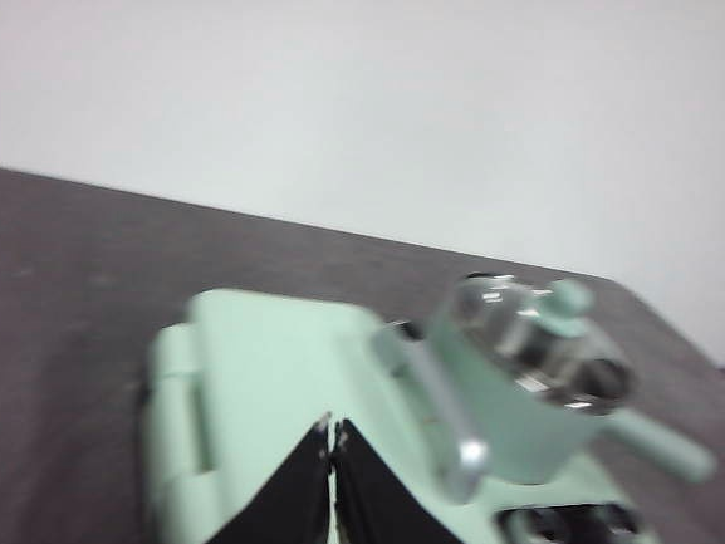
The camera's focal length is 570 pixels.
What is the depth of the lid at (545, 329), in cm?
44.6
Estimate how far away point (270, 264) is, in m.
0.682
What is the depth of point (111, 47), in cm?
60.5
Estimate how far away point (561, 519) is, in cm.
41.3
